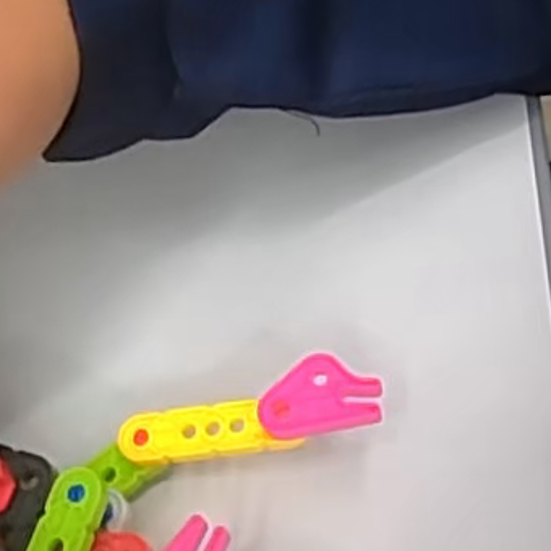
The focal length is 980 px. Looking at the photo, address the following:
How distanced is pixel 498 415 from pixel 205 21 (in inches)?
5.27

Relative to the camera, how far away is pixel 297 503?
26.5cm

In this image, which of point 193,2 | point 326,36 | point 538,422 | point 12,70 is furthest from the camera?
point 538,422

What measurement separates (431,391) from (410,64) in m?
0.090

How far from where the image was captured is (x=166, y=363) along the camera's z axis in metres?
0.285

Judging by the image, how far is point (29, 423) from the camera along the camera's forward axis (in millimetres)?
280

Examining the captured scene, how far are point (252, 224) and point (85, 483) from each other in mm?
99

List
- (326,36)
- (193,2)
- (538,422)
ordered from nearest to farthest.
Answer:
(193,2)
(326,36)
(538,422)

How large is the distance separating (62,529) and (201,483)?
4.8cm

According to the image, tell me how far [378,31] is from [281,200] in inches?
2.69

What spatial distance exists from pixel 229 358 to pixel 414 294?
57 millimetres

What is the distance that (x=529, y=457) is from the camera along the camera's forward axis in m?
0.269

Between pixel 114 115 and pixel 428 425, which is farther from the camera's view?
pixel 428 425

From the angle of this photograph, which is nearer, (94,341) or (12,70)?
(12,70)

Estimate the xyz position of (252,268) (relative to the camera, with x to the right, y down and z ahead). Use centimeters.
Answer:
(-0.7, -0.2, 29.5)

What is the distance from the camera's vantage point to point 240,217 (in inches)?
11.78

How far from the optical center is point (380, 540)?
26.2cm

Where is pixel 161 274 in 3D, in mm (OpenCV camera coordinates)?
(-34, 0, 294)

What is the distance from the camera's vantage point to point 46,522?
0.232 meters

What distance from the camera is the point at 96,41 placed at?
0.699ft

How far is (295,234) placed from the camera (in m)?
0.298

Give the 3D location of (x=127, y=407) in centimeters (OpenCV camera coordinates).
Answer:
(-4.2, 3.7, 27.9)

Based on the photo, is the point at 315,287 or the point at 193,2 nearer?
the point at 193,2
